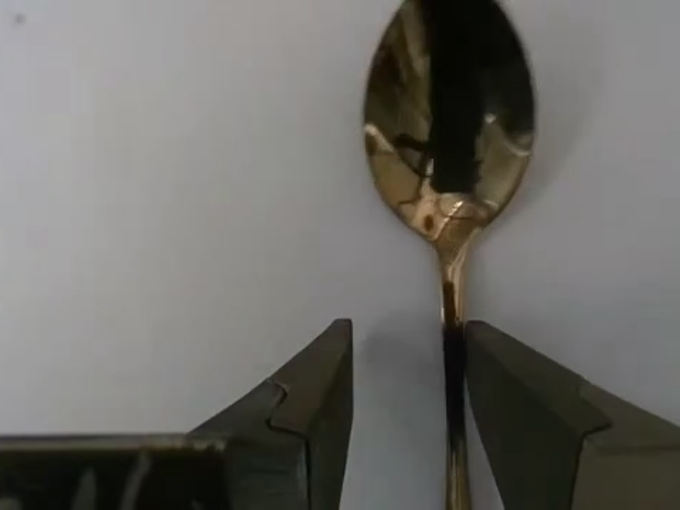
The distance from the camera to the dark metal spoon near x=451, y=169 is 4 in.
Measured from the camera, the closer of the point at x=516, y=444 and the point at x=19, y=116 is the point at x=516, y=444.
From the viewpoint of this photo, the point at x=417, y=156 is 4 in away.
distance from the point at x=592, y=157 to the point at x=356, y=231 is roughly 2 in
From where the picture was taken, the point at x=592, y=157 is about 4 in away.
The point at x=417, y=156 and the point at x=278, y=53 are 2 in apart.
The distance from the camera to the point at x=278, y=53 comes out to 5 in.
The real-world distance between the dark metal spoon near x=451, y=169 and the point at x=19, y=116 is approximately 5 in.
